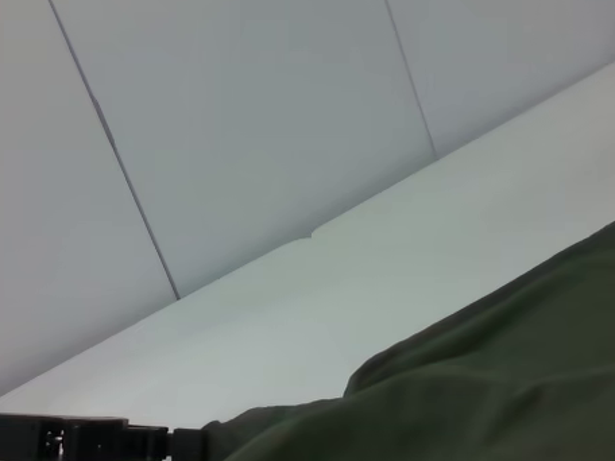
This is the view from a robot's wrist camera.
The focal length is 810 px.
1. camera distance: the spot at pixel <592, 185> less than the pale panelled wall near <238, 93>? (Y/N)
Y
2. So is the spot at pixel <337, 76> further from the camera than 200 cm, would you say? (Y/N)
N
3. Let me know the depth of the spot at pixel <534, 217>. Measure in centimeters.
71.9
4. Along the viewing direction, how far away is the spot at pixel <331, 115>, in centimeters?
97.3
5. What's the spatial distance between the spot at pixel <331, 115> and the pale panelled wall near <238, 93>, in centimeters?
12.4
